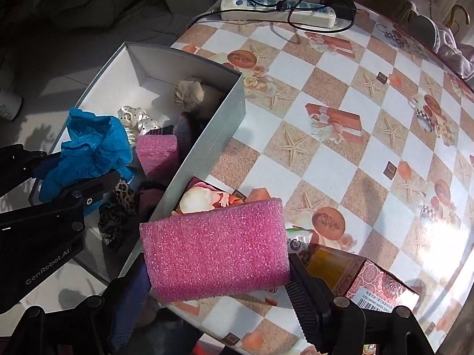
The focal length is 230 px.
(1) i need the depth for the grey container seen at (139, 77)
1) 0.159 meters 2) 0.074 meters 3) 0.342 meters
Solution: 3
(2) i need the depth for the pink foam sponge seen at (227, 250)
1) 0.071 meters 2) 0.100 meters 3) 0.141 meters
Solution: 2
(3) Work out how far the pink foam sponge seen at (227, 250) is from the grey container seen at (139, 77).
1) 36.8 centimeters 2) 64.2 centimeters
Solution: 1
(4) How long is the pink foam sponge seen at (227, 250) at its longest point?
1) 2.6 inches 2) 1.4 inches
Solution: 1
